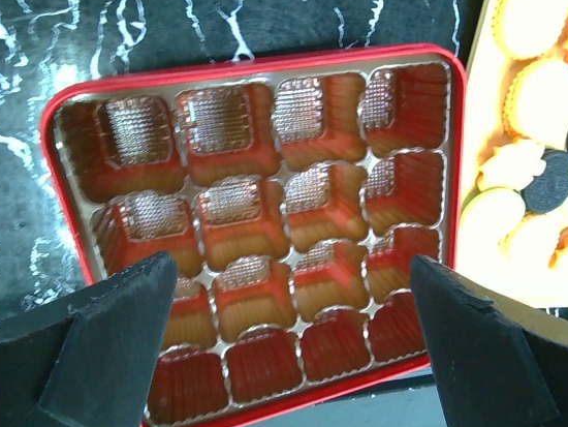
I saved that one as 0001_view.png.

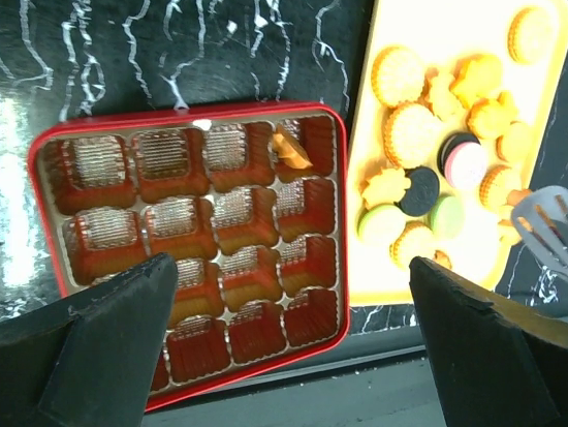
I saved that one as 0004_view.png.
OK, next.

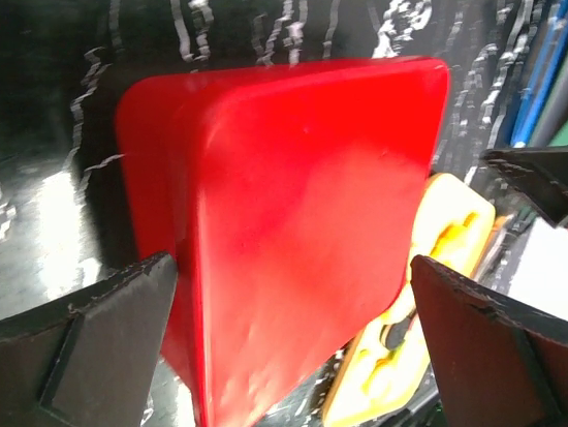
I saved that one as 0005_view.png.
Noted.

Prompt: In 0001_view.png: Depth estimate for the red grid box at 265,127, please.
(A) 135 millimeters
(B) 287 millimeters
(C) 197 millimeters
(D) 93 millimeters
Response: C

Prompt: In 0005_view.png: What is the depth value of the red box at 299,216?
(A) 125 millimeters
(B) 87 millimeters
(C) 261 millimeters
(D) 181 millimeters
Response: D

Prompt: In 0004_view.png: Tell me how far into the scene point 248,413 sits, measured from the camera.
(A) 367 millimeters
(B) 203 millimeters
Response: A

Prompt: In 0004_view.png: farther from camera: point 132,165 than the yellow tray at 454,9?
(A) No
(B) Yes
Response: A

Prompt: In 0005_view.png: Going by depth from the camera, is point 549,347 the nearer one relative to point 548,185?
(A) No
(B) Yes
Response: B

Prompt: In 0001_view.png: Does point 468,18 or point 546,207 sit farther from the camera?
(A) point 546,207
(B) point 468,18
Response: A

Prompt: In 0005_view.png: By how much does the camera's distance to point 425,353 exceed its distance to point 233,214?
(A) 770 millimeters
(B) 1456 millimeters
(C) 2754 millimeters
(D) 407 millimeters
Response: D

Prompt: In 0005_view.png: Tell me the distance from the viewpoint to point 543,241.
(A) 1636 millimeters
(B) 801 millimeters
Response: B

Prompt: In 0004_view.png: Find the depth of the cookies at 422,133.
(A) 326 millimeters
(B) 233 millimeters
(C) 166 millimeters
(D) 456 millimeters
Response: A

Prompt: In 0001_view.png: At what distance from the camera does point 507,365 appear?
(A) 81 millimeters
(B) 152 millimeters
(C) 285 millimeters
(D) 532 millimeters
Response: A

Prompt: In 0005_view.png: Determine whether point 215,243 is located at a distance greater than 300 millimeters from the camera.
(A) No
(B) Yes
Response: A

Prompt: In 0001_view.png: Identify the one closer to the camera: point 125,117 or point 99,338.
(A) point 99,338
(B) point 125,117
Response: A

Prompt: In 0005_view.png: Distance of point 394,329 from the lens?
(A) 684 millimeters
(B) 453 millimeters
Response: B

